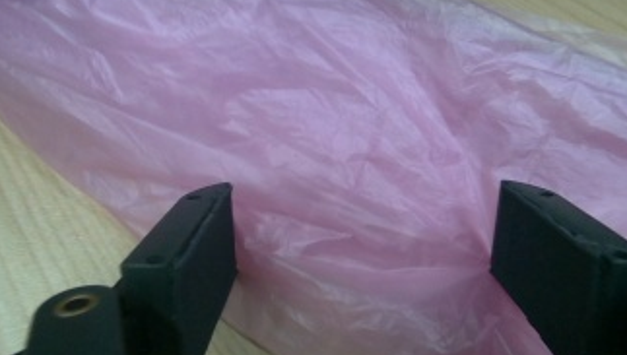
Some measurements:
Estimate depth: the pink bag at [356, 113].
Approx. 12.0cm.

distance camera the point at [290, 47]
Approx. 13.6cm.

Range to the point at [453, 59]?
Approx. 13.9cm.

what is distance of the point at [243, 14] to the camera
Approx. 14.2cm.

